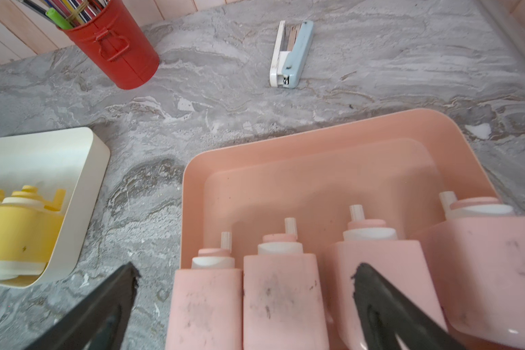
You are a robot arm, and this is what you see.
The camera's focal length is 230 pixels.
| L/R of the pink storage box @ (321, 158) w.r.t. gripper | Right |
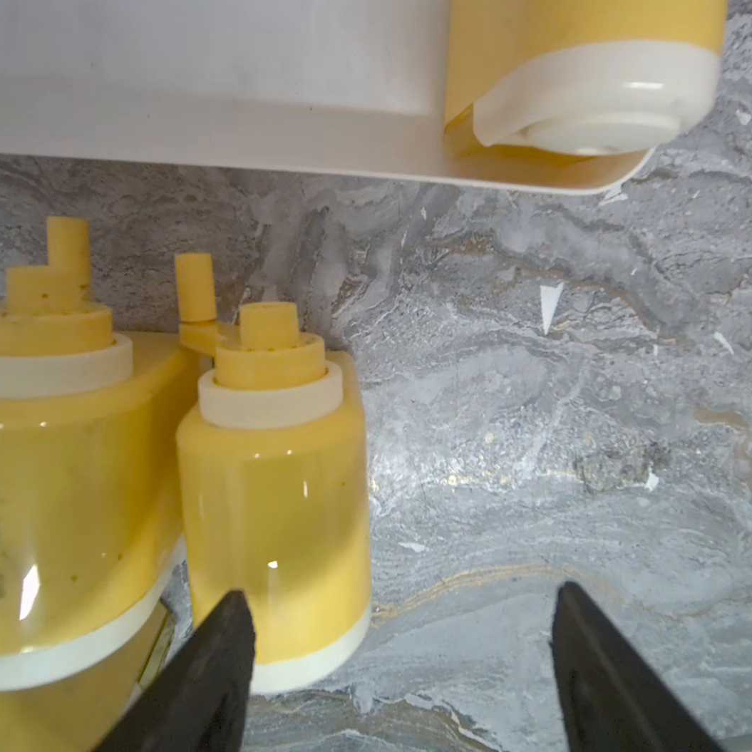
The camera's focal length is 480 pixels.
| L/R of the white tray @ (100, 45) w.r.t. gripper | Left |
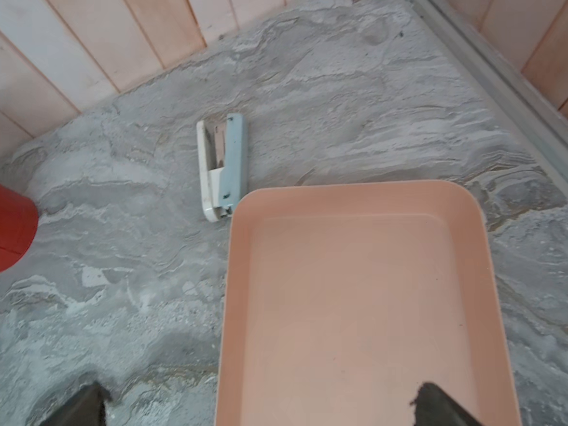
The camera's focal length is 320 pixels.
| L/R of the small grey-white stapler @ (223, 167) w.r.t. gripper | Left |
